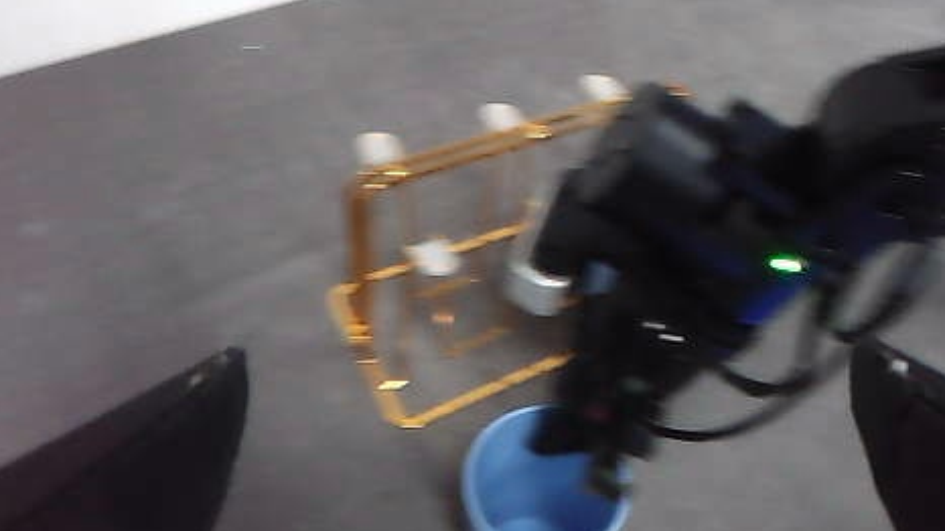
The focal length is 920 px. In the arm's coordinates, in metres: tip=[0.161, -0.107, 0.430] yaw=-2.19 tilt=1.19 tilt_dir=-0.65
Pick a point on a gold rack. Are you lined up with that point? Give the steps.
Gold rack: pixel (364, 250)
Spot straight below the gripper: below the image
Offset right in the image: about -0.086 m
Offset up in the image: about 0.306 m
Image right, in the arm's axes = (cos(yaw), sin(yaw)) = (cos(-2.19), sin(-2.19)) = (-0.580, -0.814)
Image up, in the arm's axes = (-sin(yaw), cos(yaw)) = (0.814, -0.580)
Move = offset right * image right + offset up * image up = -0.086 * (-0.580, -0.814) + 0.306 * (0.814, -0.580) = (0.299, -0.107) m
New position = tip + move = (0.161, -0.107) + (0.299, -0.107) = (0.460, -0.214) m
Length of the move = sqrt(0.299^2 + (-0.107)^2) = 0.318 m
Lined up (within 0.02 m)? 0.318 >= 0.02, so no
